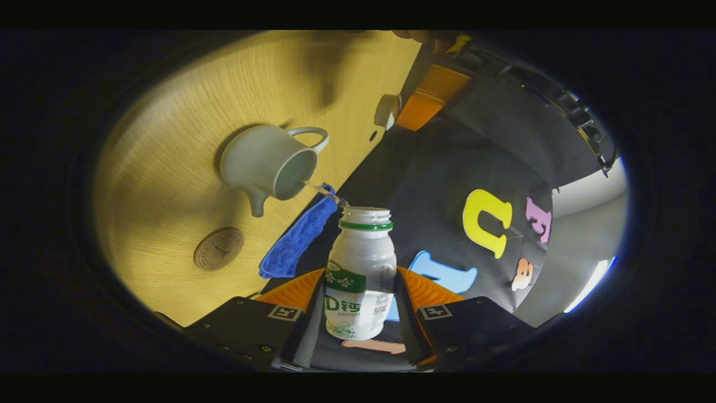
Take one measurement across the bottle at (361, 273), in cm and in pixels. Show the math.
Physical size ≈ 5.0 cm
Edge pixels: (325, 271), (395, 275)
Size in pixels = √((395 − 325)² + (275 − 271)²) = 70 px
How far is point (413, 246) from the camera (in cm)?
53.4
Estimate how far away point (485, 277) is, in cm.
46.2
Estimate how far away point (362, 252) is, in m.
0.12
